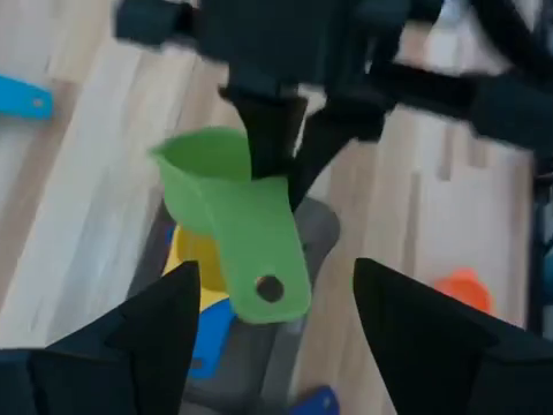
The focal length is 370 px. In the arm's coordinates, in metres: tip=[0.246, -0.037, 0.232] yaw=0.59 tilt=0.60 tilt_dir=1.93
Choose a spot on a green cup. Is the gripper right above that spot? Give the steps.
Green cup: at (229, 235)
Where the gripper would land: (260, 280)
Offset right in the picture ≈ -0.010 m
Offset up in the picture ≈ 0.017 m
Picture right, in the arm's axes = (cos(yaw), sin(yaw)) = (cos(0.59), sin(0.59)) = (0.831, 0.556)
Picture up, in the arm's axes = (-sin(yaw), cos(yaw)) = (-0.556, 0.831)
Move = offset right × picture right + offset up × picture up = -0.010 × (0.831, 0.556) + 0.017 × (-0.556, 0.831) = (-0.018, 0.009) m
Target = tip + move = (0.246, -0.037) + (-0.018, 0.009) = (0.228, -0.028) m
Distance to move = √((-0.018)² + 0.009²) = 0.02012 m
Lined up (within 0.02 m)? 0.02012 ≥ 0.02, so no
